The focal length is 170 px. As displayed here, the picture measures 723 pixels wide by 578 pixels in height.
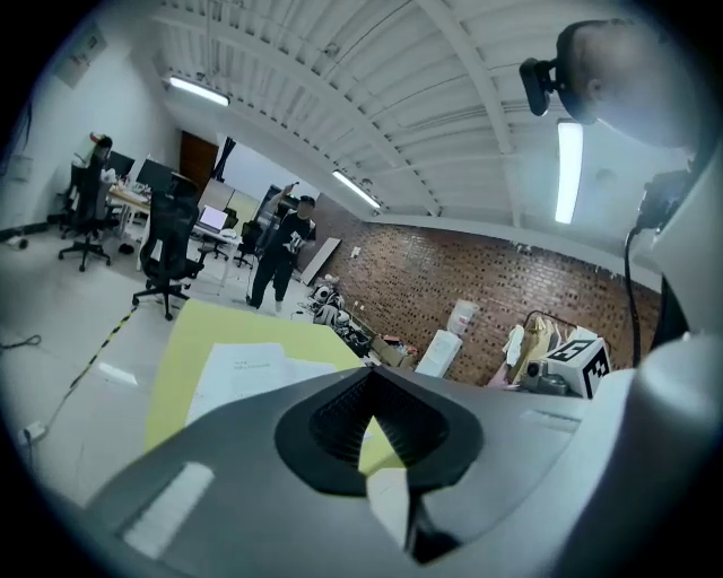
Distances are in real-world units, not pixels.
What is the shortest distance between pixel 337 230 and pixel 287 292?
3.006m

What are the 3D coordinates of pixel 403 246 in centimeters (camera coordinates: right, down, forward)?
(76.4, -81.7, 341.7)

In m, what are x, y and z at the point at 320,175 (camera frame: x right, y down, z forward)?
(-1.057, -2.530, 3.422)

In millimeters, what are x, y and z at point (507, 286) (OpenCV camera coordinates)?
(1918, -1, 1938)

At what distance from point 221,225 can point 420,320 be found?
10.590ft

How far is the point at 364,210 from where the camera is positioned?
4.412m

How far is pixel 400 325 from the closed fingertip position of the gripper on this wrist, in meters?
2.966

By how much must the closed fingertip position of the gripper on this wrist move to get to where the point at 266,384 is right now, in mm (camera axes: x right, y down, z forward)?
(-201, 136, 164)

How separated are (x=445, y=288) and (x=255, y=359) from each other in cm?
271.0

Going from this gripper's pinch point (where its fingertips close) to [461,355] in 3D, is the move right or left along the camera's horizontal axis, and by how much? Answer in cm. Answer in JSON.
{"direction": "right", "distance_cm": 131.7}

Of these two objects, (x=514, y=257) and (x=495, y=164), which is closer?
(x=495, y=164)

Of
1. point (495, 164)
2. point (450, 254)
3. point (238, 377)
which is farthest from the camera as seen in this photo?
point (450, 254)

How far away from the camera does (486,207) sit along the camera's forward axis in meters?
2.315

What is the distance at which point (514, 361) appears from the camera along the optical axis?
131.2cm

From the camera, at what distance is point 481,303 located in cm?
213.3

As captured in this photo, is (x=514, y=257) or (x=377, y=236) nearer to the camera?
(x=514, y=257)

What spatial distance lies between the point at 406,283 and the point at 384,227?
166.2cm

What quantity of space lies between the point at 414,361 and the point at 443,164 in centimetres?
288.0

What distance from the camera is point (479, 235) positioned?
2.395 meters

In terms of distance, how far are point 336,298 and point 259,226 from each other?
2.673m

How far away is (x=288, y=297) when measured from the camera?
3.170 meters

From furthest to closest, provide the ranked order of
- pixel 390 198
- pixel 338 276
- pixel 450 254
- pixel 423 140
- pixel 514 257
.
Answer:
pixel 338 276
pixel 390 198
pixel 450 254
pixel 514 257
pixel 423 140

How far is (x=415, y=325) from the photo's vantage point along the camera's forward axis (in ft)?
9.021

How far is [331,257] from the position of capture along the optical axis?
16.952 ft

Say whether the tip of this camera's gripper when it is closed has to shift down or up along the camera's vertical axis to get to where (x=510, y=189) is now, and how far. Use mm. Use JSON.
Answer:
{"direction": "up", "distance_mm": 1201}

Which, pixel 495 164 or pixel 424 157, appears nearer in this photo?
pixel 495 164

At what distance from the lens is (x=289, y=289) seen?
373.3 centimetres
